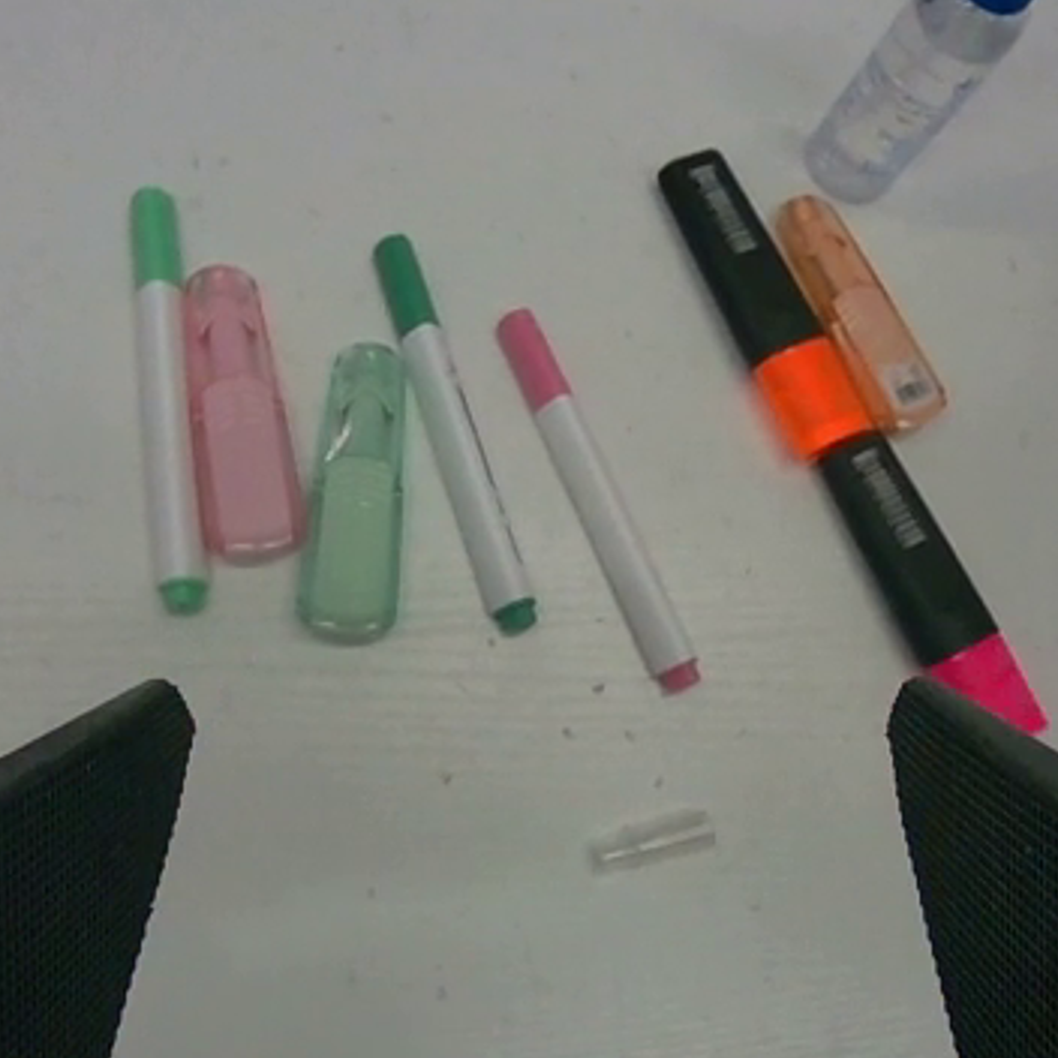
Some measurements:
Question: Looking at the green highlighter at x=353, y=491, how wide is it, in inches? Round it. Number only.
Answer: 1

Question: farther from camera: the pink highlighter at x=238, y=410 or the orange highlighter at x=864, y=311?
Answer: orange highlighter

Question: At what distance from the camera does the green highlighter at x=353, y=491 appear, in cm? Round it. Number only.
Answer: 32

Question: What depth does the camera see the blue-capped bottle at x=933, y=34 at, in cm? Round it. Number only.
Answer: 33

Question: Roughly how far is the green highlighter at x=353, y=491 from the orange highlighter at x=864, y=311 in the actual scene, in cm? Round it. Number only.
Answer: 17

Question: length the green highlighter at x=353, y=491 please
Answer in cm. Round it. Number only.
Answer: 9

